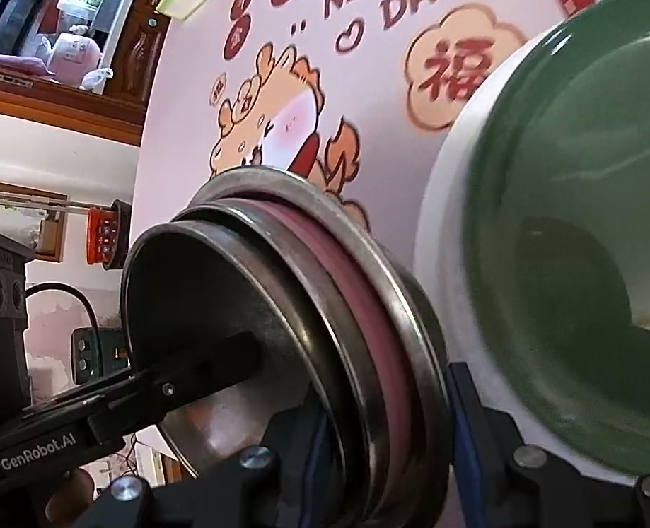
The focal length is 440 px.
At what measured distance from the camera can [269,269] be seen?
0.111 metres

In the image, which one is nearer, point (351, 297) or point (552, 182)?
point (351, 297)

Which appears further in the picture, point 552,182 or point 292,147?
point 292,147

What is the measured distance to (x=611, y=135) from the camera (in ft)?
0.454

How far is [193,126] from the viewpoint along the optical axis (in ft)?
1.617

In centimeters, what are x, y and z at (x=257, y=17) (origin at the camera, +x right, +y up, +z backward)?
(-8.4, 27.1, -42.2)

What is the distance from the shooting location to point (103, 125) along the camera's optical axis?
1.275 m

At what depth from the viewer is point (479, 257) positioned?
16.8 cm

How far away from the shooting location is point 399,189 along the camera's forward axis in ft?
0.792

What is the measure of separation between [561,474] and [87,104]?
5.035ft

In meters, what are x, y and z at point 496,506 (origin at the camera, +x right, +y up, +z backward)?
(0.030, -0.046, -0.067)

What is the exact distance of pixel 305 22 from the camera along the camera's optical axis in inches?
13.61

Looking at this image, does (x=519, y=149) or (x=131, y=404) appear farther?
(x=519, y=149)

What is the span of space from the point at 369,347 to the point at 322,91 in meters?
0.254

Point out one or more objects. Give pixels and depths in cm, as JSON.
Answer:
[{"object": "white plate", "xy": [445, 235], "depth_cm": 19.2}]

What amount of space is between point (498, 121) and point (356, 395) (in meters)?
0.126

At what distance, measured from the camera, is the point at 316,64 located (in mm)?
321

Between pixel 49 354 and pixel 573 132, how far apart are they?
1866 millimetres
